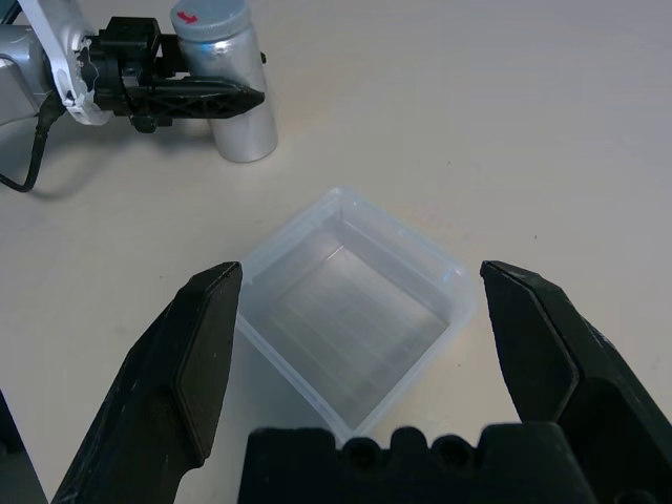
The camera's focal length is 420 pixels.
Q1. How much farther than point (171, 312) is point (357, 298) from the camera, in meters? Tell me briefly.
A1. The range offset of point (357, 298) beyond point (171, 312) is 0.175 m.

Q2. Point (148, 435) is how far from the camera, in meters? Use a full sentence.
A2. The distance from the camera to point (148, 435) comes out to 0.074 m.

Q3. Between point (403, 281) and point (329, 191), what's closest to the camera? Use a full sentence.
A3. Between point (403, 281) and point (329, 191), the one closer to the camera is point (403, 281).

